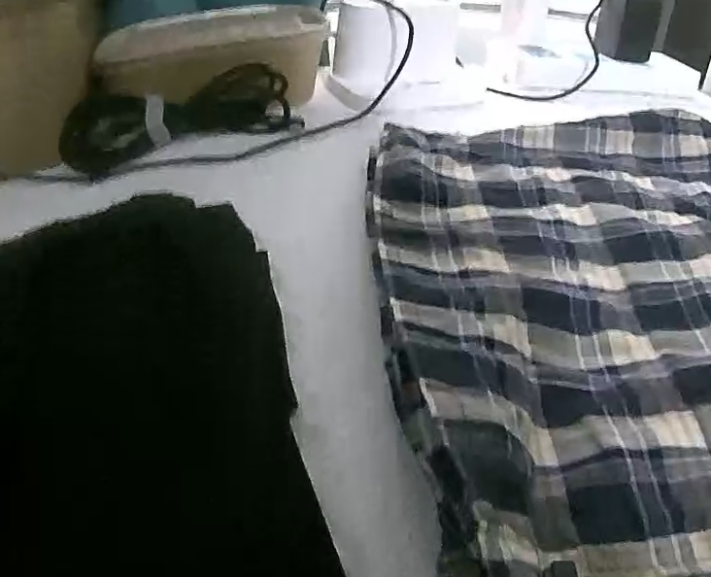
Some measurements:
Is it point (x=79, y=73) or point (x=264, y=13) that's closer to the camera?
Point (x=79, y=73)
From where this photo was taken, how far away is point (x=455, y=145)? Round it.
Around 32 cm
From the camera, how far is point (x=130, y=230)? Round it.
Around 24 cm
